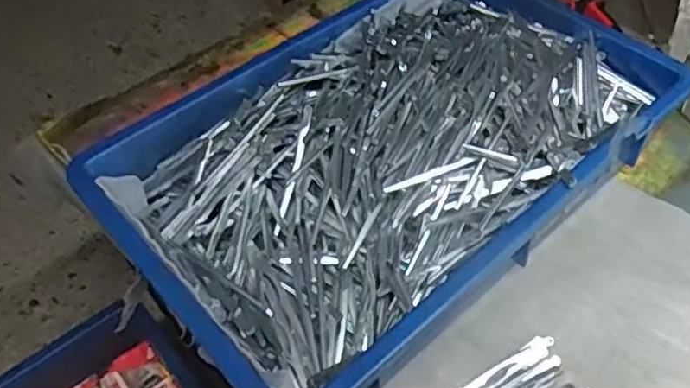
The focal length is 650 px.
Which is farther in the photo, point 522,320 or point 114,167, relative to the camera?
point 114,167

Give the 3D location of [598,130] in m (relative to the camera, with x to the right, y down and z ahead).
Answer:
(0.204, -0.052, 0.505)

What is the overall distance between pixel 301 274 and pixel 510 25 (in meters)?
0.279

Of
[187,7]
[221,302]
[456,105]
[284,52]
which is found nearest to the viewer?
[221,302]

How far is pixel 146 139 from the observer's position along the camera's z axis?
52.2cm

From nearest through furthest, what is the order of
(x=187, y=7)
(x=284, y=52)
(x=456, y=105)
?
(x=456, y=105), (x=284, y=52), (x=187, y=7)

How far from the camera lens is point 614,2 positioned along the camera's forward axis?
0.679 metres

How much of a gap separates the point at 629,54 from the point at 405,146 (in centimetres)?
22.3

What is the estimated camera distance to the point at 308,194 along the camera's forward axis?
1.643 ft

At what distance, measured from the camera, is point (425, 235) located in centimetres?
46.3

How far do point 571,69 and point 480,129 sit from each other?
0.330ft

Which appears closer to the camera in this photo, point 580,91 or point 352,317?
point 352,317

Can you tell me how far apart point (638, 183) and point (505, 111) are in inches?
5.39

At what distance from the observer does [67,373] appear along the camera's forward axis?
732 millimetres

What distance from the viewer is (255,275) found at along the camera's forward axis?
0.473 meters

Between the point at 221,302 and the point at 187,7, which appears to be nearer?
the point at 221,302

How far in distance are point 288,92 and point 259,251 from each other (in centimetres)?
13.5

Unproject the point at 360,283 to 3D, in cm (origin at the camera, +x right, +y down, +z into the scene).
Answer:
(1.2, 6.5, 47.4)

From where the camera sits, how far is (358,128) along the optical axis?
506mm

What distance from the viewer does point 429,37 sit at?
1.815 feet

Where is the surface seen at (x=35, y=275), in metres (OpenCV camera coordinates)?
(-0.517, 0.136, 1.161)

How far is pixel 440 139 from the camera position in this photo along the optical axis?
48.7 cm
